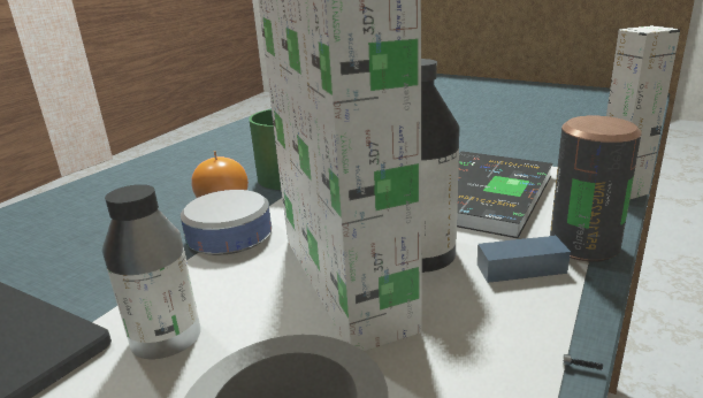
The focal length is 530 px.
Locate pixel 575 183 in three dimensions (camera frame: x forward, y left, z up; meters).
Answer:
(0.448, -0.196, 0.014)

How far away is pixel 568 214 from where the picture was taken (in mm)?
463

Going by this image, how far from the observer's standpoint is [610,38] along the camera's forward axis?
1035 mm

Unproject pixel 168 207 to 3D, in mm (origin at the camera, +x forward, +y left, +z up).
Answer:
(640, 209, -10)

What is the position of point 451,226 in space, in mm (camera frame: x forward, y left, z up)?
(469, -90, -24)

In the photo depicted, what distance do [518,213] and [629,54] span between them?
0.200m

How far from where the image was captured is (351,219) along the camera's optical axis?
34.0 centimetres

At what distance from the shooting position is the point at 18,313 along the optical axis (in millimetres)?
441

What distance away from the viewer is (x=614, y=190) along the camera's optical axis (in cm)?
43.7

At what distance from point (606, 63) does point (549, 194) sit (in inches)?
23.76

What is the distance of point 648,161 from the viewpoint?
571 millimetres

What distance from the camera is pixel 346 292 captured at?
1.183 feet

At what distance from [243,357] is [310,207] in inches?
5.25

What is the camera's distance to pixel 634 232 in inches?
20.34

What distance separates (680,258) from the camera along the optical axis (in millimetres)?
1900
